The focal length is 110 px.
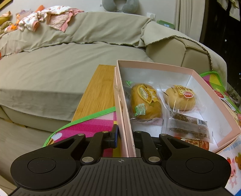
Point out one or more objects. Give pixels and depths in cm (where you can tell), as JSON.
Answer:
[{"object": "pale pink cardboard box", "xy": [156, 66], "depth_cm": 21.3}, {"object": "clear-wrapped dark snack bar", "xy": [187, 126]}, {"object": "beige covered sofa", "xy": [60, 72], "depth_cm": 43.5}]

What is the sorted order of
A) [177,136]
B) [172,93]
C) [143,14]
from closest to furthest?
[177,136] → [172,93] → [143,14]

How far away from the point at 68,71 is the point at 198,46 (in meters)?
0.531

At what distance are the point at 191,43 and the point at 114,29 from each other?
63.1 centimetres

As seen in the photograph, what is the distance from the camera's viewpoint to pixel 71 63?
0.482 m

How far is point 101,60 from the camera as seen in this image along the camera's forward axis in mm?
525

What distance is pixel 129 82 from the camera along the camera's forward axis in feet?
0.712

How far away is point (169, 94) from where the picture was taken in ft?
0.668

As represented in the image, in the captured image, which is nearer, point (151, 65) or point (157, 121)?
point (157, 121)

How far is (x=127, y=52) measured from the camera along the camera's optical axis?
0.659 metres

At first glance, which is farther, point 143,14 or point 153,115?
point 143,14

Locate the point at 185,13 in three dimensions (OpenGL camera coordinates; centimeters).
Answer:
(46.5, 61.3, -52.1)

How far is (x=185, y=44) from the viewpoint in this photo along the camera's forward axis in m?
0.300

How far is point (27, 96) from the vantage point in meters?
0.388

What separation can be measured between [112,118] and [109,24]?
0.817 m

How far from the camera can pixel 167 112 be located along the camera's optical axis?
0.166 m

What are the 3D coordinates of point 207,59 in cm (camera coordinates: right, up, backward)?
(32.1, 14.7, -30.6)

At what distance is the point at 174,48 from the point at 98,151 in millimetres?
437
